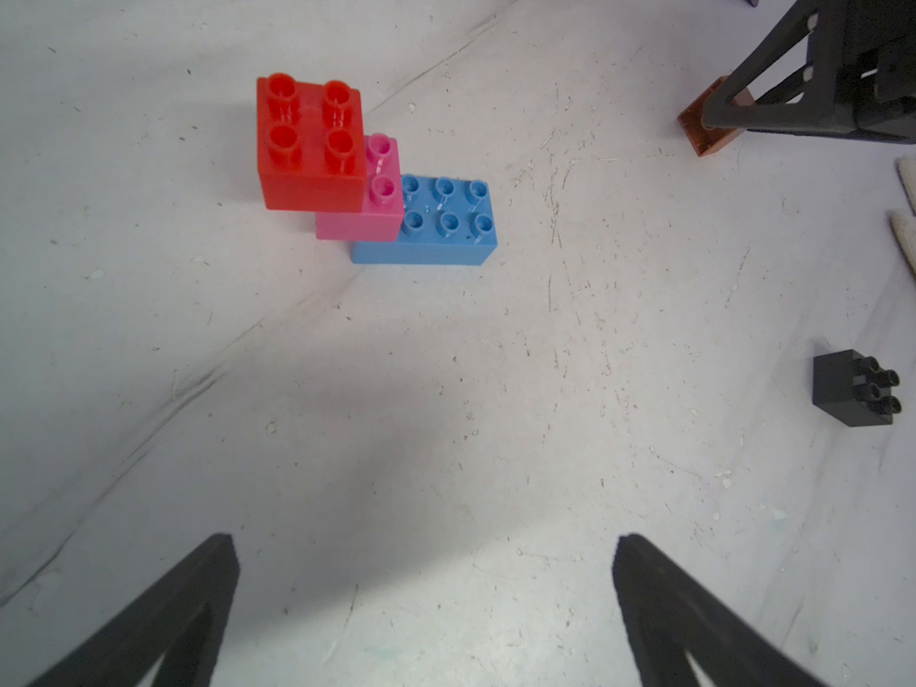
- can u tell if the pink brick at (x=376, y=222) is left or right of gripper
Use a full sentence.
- The pink brick at (x=376, y=222) lies to the gripper's left.
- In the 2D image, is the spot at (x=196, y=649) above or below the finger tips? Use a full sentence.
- In the 2D image, the spot at (x=196, y=649) is below the finger tips.
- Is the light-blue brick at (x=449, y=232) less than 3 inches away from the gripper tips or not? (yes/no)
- No
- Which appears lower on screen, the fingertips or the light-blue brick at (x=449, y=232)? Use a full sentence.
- The fingertips are lower in the picture.
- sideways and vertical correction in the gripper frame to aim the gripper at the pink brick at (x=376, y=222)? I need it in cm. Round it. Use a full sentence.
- The alignment correction needed for the pink brick at (x=376, y=222) in the end effector's frame is 2 centimeters left and 6 centimeters up.
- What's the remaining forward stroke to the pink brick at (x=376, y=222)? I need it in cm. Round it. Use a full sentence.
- In the gripper's forward direction, the gap from the tips to the pink brick at (x=376, y=222) measures 8 centimeters.
